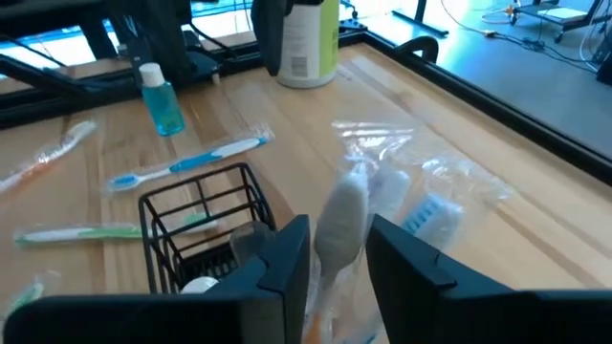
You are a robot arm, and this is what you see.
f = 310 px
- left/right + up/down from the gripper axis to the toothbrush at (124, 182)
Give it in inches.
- 8.6 in to the left and 2.9 in down
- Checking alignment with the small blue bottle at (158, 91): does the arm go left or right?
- left
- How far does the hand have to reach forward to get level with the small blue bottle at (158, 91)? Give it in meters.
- 0.287 m
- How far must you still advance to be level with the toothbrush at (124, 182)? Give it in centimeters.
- 21.8 cm
